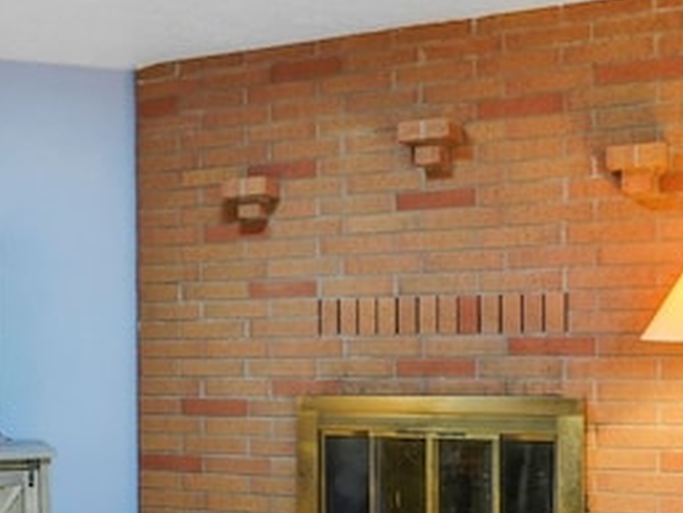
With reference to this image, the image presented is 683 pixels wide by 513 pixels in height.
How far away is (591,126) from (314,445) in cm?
140

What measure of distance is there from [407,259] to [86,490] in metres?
1.54

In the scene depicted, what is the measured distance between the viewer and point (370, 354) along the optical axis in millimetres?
3621

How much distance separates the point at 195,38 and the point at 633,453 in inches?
80.9

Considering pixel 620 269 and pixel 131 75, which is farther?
pixel 131 75

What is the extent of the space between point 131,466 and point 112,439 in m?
0.13

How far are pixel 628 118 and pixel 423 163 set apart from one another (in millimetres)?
653

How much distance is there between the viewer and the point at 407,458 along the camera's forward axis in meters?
3.45

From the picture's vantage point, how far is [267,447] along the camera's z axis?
146 inches

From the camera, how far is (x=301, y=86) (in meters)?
3.79

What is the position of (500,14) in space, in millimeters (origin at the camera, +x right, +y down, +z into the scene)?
(515, -786, 3549)

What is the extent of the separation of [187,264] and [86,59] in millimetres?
864

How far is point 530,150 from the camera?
3.50 m

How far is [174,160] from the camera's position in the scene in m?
3.96

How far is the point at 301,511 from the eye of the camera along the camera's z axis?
3.55m

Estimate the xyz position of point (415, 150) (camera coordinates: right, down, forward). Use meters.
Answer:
(0.24, -0.35, 3.55)

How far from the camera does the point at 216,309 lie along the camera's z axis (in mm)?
3834

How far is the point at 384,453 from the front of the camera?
3482 mm

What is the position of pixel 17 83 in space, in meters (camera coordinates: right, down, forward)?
(-1.24, -0.66, 3.90)

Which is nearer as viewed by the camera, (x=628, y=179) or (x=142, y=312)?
(x=628, y=179)

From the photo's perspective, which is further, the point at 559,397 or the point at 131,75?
the point at 131,75
